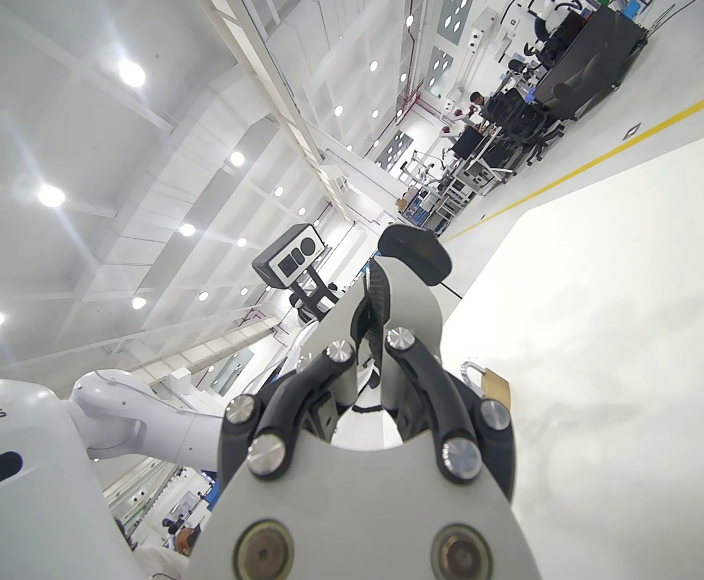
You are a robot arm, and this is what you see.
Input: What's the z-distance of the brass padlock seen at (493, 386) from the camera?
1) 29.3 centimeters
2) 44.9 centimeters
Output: 1)
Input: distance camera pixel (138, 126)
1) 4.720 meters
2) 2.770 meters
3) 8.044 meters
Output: 2)
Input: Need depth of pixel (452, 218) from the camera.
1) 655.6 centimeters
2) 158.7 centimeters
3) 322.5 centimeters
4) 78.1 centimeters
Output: 1)
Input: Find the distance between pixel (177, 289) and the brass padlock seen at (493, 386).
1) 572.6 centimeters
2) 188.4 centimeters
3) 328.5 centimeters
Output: 1)
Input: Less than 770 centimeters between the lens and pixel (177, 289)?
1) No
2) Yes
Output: 2)
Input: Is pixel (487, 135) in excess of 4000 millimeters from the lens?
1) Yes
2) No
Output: 1)
